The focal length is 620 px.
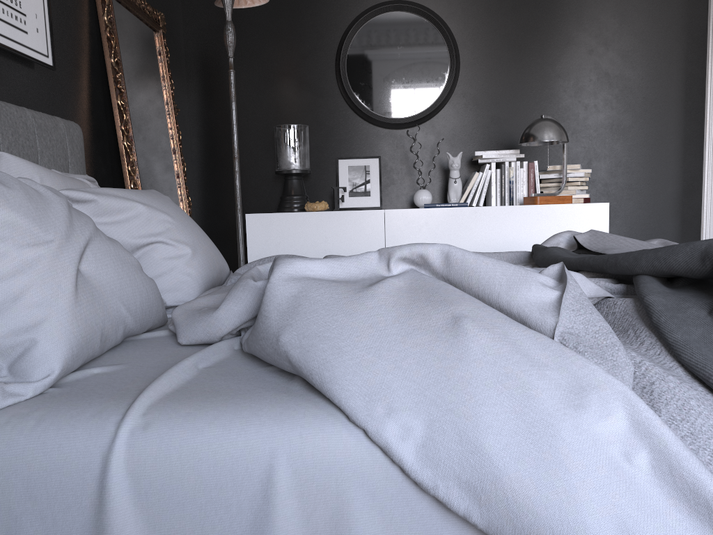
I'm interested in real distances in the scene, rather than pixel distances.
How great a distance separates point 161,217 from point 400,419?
133cm

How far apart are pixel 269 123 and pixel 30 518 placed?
4026 mm

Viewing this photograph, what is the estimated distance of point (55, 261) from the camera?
1230mm

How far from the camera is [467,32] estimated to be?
4567 mm

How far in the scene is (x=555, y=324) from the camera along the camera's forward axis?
105 centimetres

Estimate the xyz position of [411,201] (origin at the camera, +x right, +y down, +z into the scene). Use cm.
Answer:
(42, -60, 472)

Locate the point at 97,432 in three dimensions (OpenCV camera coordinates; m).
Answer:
(-0.41, 0.24, 0.98)

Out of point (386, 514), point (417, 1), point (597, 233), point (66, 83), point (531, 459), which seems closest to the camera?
point (531, 459)

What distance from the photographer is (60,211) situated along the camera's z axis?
4.44ft

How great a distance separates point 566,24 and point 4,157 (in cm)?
402

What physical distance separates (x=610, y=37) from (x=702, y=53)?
0.69m

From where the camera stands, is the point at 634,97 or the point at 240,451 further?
the point at 634,97

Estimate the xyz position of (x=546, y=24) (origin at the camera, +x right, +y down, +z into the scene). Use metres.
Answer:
(1.40, -1.88, 4.55)

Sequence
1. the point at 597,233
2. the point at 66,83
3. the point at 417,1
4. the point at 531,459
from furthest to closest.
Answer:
1. the point at 417,1
2. the point at 66,83
3. the point at 597,233
4. the point at 531,459

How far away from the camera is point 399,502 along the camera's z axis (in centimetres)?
96

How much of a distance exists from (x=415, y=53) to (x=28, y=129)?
10.1ft

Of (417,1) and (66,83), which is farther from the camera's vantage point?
(417,1)

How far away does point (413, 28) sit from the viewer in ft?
14.9

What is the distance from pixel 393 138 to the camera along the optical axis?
4.67 meters

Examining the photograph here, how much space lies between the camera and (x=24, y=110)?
221 centimetres

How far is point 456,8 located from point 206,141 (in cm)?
211

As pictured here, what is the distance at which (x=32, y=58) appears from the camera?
2435 millimetres

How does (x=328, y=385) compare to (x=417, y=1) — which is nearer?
(x=328, y=385)
